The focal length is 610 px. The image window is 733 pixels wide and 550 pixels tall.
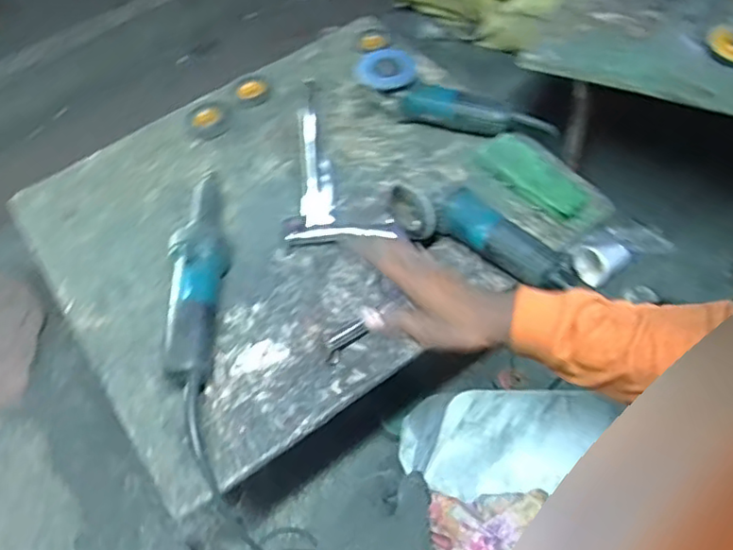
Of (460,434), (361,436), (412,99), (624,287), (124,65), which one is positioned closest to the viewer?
(460,434)

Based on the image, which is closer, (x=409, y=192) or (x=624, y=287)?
(x=409, y=192)

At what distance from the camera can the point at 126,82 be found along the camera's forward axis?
2036 mm

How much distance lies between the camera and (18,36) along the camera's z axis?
6.168 feet

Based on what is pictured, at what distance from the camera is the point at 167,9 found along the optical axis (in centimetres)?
195.0

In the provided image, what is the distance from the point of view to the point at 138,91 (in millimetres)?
2065

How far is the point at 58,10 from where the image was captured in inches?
77.90

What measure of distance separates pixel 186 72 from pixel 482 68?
3.365 ft

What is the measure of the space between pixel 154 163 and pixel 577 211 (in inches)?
27.98

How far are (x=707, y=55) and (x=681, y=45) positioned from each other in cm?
5.4

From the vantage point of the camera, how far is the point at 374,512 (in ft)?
1.924

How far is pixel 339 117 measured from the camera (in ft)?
3.617

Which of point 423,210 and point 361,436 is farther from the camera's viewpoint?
point 361,436

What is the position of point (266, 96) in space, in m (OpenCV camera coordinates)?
(-0.181, -0.324, 1.116)

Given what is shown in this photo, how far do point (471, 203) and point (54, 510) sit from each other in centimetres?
91.4

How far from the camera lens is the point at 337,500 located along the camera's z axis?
1120mm

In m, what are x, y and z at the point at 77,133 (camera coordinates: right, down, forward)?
(-0.960, -0.470, 2.042)

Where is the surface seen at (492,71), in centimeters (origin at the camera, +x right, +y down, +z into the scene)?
(33.2, -53.6, 161.7)

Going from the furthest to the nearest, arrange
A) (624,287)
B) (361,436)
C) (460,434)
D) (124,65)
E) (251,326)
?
(124,65)
(624,287)
(361,436)
(251,326)
(460,434)

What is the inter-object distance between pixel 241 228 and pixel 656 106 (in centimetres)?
72.3

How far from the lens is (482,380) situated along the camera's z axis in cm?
113.6

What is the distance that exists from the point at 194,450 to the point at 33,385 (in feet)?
2.236

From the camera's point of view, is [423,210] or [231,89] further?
[231,89]
